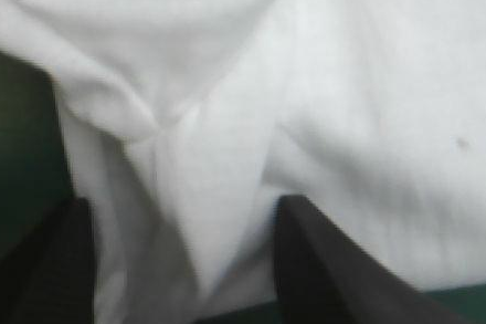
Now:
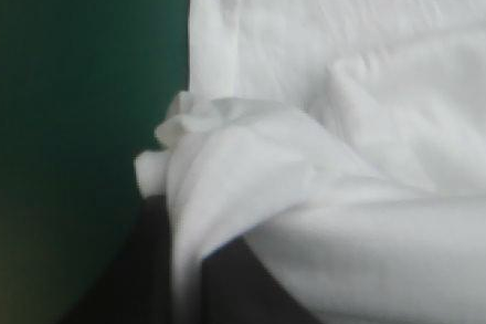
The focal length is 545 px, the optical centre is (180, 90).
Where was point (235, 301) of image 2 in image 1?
on the gripper
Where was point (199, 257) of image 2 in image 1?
moved
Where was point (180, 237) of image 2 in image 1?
moved
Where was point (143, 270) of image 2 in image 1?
on the gripper
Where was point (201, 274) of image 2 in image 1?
on the gripper
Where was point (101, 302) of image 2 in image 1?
on the gripper
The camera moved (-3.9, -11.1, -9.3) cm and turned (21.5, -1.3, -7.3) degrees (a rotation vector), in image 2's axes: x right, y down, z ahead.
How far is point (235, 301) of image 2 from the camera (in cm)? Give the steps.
Match in image 1: it moves with the camera, so can't triangulate
Depth ≈ 7.7 cm
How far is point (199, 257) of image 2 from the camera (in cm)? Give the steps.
Match in image 1: it moved, so can't triangulate
Depth ≈ 9.1 cm
